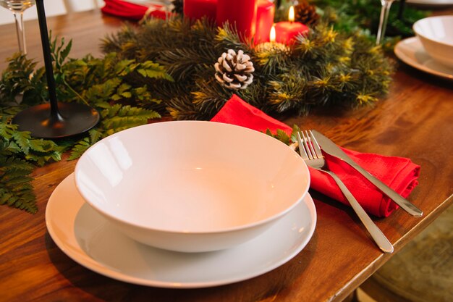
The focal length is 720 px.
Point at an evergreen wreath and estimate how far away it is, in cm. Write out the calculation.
Pixel: (273, 72)
Endpoints: (103, 48), (390, 78)
Size in pixels = √((390 - 103)² + (78 - 48)²) = 289 px
Actual size ≈ 39.5 cm
Depth = focal length × actual size / size in pixels = 720 × 39.5 / 289 = 98.4 cm
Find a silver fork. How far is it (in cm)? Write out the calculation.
Pixel: (320, 165)
Endpoints: (297, 133), (391, 252)
Size in pixels = √((391 - 297)² + (252 - 133)²) = 152 px
Actual size ≈ 16.7 cm
Depth = focal length × actual size / size in pixels = 720 × 16.7 / 152 = 79.1 cm
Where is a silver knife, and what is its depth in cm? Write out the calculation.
Pixel: (373, 179)
Endpoints: (311, 130), (420, 216)
Size in pixels = √((420 - 311)² + (216 - 130)²) = 139 px
Actual size ≈ 14.8 cm
Depth = focal length × actual size / size in pixels = 720 × 14.8 / 139 = 76.7 cm
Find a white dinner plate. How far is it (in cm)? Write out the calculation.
Pixel: (163, 263)
Endpoints: (50, 235), (295, 254)
Size in pixels = √((295 - 50)² + (254 - 235)²) = 246 px
Actual size ≈ 22.1 cm
Depth = focal length × actual size / size in pixels = 720 × 22.1 / 246 = 64.7 cm
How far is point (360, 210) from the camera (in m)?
0.731
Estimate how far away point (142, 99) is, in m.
0.951
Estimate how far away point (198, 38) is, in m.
1.000
